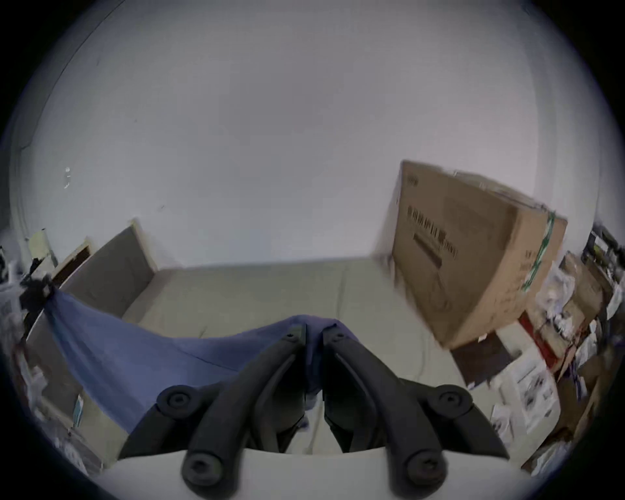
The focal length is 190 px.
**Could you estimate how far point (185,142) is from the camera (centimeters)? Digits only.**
63.7

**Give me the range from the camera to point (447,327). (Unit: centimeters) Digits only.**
46.5

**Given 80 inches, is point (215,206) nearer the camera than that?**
Yes

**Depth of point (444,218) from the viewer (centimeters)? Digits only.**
49.3

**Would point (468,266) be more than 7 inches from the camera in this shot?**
Yes

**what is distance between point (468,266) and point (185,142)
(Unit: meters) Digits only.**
1.196

